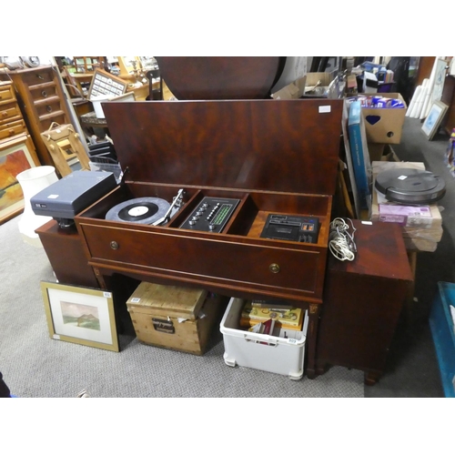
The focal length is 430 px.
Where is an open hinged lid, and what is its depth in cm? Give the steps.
Pixel: (230, 144)
Edge pixels: (110, 135), (338, 147)
Size in the image = √((338 − 110)² + (147 − 135)²) = 228 px
Actual size ≈ 112.0 cm
Distance = focal length × actual size ÷ size in the image = 430 × 112.0 ÷ 228 = 211.2 cm
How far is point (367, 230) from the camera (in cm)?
208.0
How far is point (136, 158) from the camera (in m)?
2.331
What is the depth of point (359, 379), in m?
2.226
